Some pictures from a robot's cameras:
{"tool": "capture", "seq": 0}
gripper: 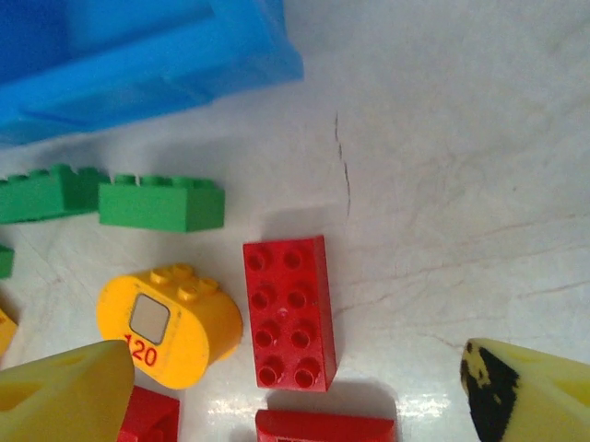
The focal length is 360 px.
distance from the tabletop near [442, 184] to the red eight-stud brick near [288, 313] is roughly 8.2 centimeters
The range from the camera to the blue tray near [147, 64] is 12.3 centimeters.
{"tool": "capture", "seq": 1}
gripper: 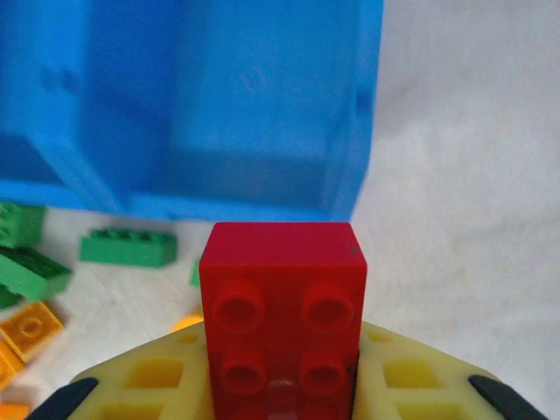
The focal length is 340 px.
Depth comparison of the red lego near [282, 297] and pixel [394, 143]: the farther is pixel [394, 143].
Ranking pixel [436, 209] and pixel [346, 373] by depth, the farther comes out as pixel [436, 209].
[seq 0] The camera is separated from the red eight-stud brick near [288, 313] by 15.0 centimeters.
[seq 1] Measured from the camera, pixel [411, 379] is 6.6 centimeters away.
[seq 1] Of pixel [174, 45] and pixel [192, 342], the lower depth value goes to pixel [192, 342].
